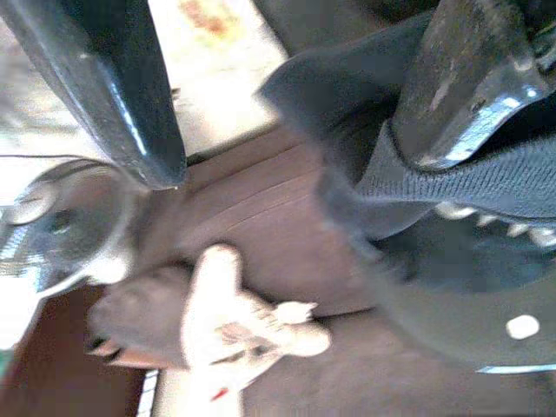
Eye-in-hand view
### distance camera the point at 49,234
Answer in cm. Leave out the unit.
70.2

### camera to the point at 183,318 distance pls
Answer in cm. Leave out the unit.
77.7

### Is it the case that the point at 302,314 lies farther from the camera than the point at 239,357? (yes/no)
Yes.

### distance from camera to the point at 225,262 (cm)? Leave out the unit.
72.7

